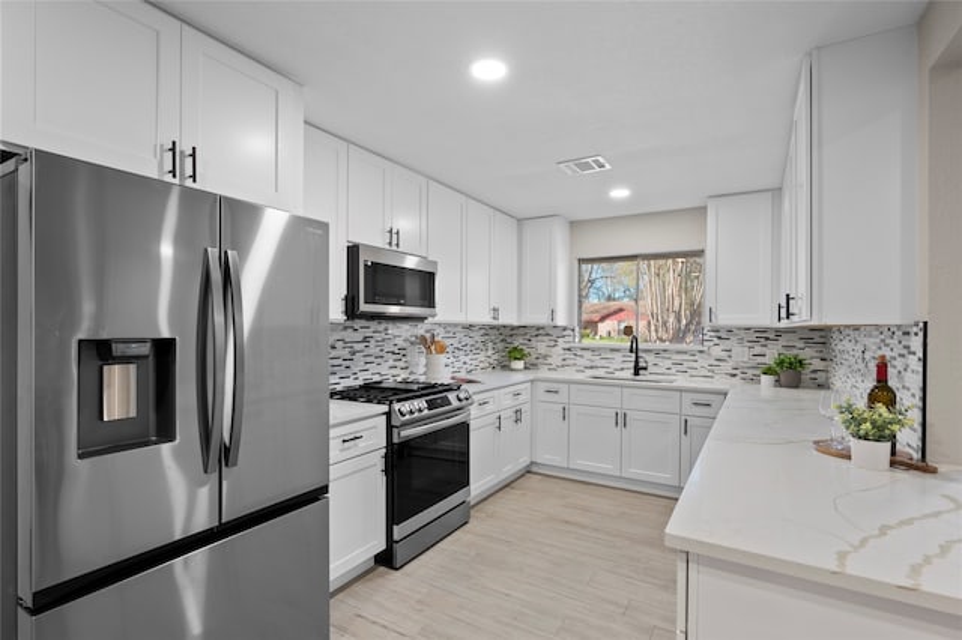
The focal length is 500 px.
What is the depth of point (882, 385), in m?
1.763
